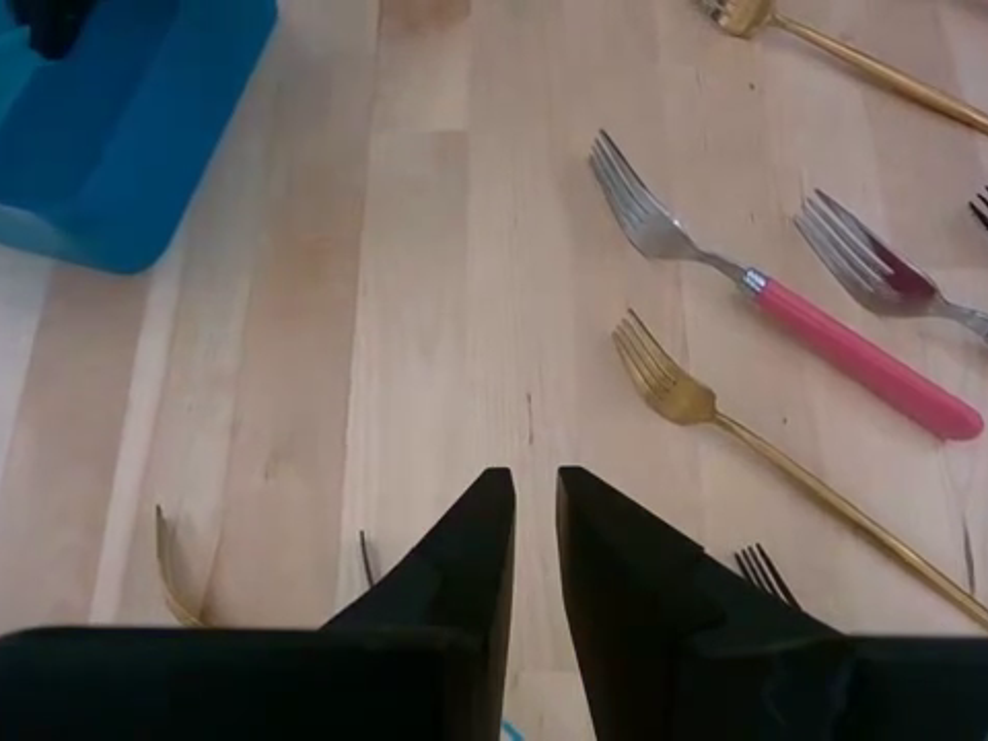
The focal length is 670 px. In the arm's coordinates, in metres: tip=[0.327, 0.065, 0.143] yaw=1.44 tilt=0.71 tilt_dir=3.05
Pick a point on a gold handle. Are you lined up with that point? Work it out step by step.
Gold handle: pixel (890, 544)
Where the gripper would land, going straight down: (513, 569)
Gap right in the picture ≈ 0.140 m
Gap up in the picture ≈ 0.007 m
Picture right, in the arm's axes = (cos(yaw), sin(yaw)) = (cos(1.44), sin(1.44)) = (0.130, 0.991)
Picture up, in the arm's axes = (-sin(yaw), cos(yaw)) = (-0.991, 0.130)
Move = gap right × picture right + gap up × picture up = 0.140 × (0.130, 0.991) + 0.007 × (-0.991, 0.130) = (0.011, 0.140) m
Goal = tip + move = (0.327, 0.065) + (0.011, 0.140) = (0.338, 0.205) m
Length of the move = √(0.011² + 0.140²) = 0.140 m
Lined up (within 0.02 m)? 0.140 ≥ 0.02, so no
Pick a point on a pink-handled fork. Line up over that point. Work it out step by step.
Pink-handled fork: pixel (886, 285)
Where the gripper would land, going straight down: (513, 569)
Gap right in the picture ≈ 0.154 m
Gap up in the picture ≈ 0.109 m
Picture right, in the arm's axes = (cos(yaw), sin(yaw)) = (cos(1.44), sin(1.44)) = (0.130, 0.991)
Picture up, in the arm's axes = (-sin(yaw), cos(yaw)) = (-0.991, 0.130)
Move = gap right × picture right + gap up × picture up = 0.154 × (0.130, 0.991) + 0.109 × (-0.991, 0.130) = (-0.088, 0.167) m
Goal = tip + move = (0.327, 0.065) + (-0.088, 0.167) = (0.239, 0.232) m
Length of the move = √((-0.088)² + 0.167²) = 0.189 m
Lined up before moving (within 0.02 m)? 0.189 ≥ 0.02, so no
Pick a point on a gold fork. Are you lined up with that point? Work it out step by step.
Gold fork: pixel (680, 398)
Where the gripper would land, going straight down: (513, 569)
Gap right in the picture ≈ 0.066 m
Gap up in the picture ≈ 0.063 m
Picture right, in the arm's axes = (cos(yaw), sin(yaw)) = (cos(1.44), sin(1.44)) = (0.130, 0.991)
Picture up, in the arm's axes = (-sin(yaw), cos(yaw)) = (-0.991, 0.130)
Move = gap right × picture right + gap up × picture up = 0.066 × (0.130, 0.991) + 0.063 × (-0.991, 0.130) = (-0.054, 0.074) m
Goal = tip + move = (0.327, 0.065) + (-0.054, 0.074) = (0.273, 0.139) m
Length of the move = √((-0.054)² + 0.074²) = 0.092 m
Lined up (within 0.02 m)? 0.092 ≥ 0.02, so no
